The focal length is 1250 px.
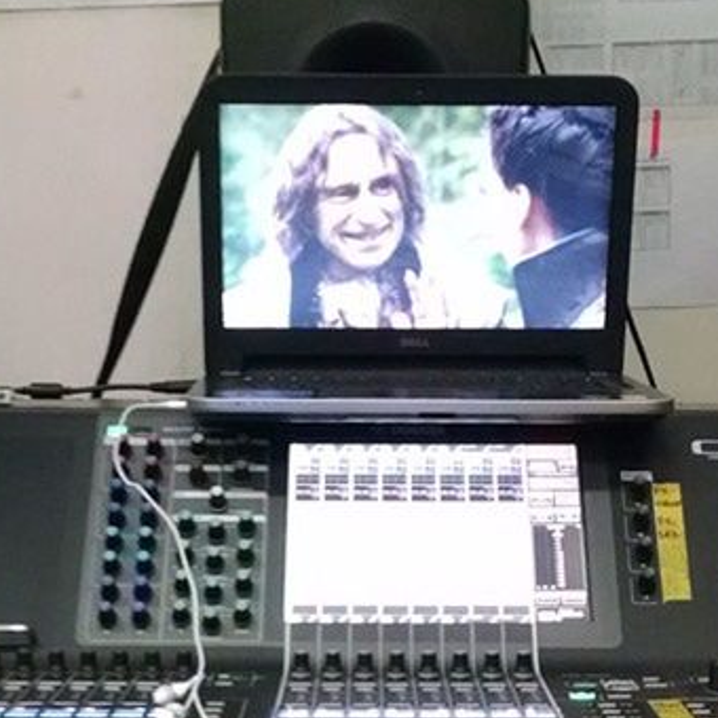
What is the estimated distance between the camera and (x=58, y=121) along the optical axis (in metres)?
1.60

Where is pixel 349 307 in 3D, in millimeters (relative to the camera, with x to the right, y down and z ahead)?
(-8, -42, 1029)

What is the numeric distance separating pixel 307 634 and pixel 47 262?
0.86 meters

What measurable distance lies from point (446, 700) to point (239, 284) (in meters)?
0.39

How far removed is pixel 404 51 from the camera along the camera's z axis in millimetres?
1179

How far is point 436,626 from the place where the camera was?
0.90 meters

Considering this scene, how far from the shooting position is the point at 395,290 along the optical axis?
40.5 inches

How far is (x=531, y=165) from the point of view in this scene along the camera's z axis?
1.02 meters

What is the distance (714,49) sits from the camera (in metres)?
1.55

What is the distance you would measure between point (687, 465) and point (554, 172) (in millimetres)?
258

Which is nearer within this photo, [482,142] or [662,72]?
[482,142]

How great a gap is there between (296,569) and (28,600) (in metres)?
0.20

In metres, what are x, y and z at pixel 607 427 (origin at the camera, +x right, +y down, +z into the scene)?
(0.20, 0.05, 0.98)

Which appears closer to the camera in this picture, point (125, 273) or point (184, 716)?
point (184, 716)

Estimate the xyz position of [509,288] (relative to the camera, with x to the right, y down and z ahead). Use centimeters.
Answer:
(12, -6, 103)

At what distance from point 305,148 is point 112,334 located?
483 mm

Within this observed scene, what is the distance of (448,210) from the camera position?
103 centimetres

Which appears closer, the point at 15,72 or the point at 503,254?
the point at 503,254

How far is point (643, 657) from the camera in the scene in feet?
2.91

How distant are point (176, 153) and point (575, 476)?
0.62 metres

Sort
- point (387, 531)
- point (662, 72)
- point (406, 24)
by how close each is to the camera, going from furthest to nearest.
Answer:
point (662, 72), point (406, 24), point (387, 531)

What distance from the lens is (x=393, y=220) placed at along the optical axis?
1026 millimetres

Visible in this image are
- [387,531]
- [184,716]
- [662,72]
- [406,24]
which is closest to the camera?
[184,716]
